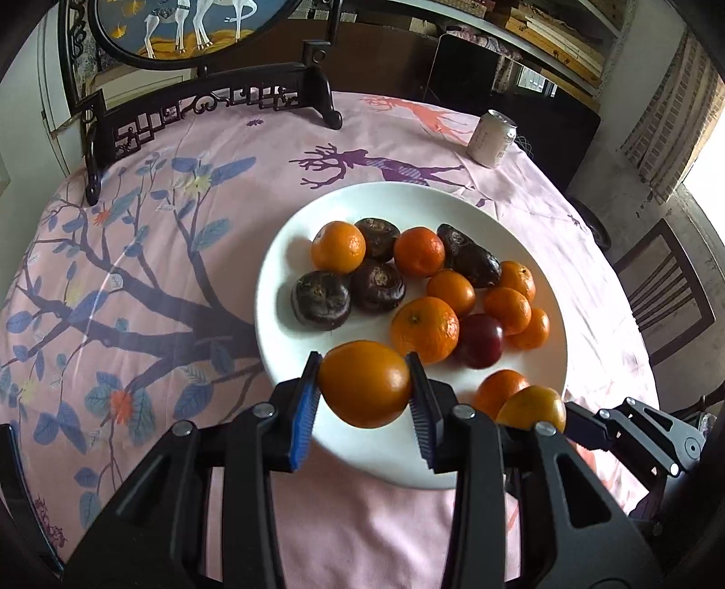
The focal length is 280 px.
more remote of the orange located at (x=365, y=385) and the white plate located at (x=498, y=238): the white plate
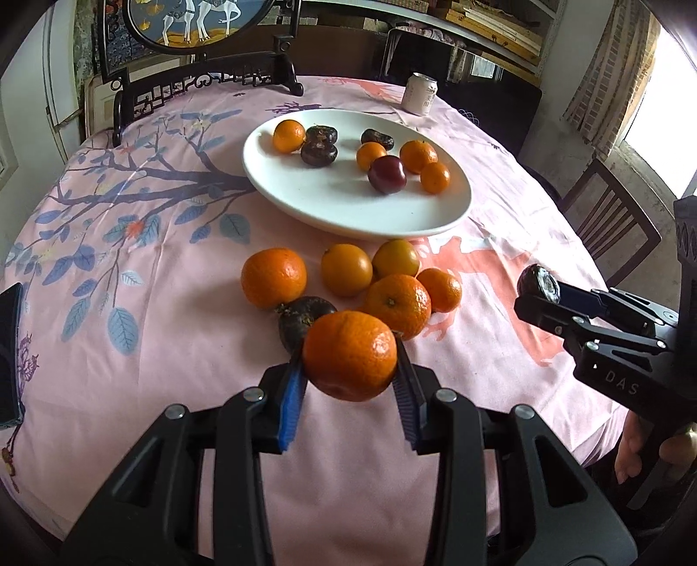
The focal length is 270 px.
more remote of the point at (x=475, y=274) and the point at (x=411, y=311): the point at (x=475, y=274)
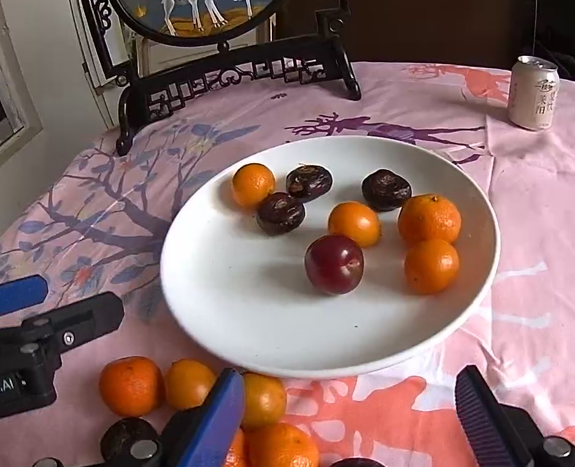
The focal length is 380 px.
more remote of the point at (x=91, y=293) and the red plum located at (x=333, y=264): the point at (x=91, y=293)
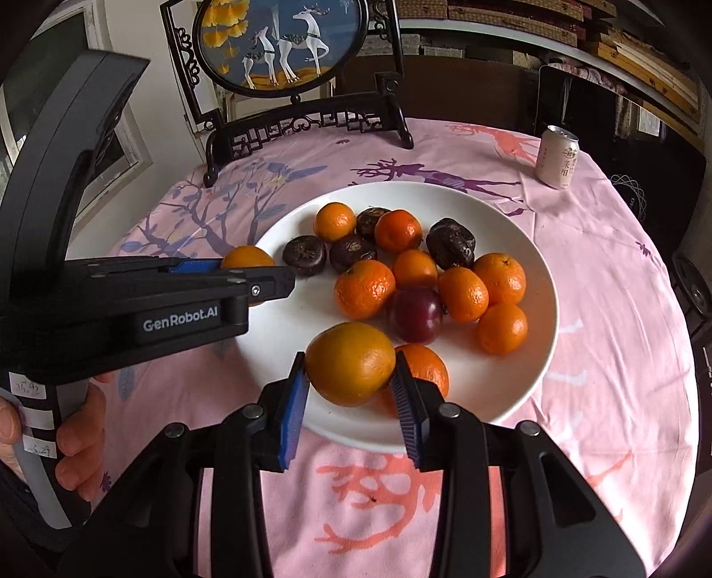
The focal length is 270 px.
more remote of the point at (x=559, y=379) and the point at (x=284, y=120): the point at (x=284, y=120)
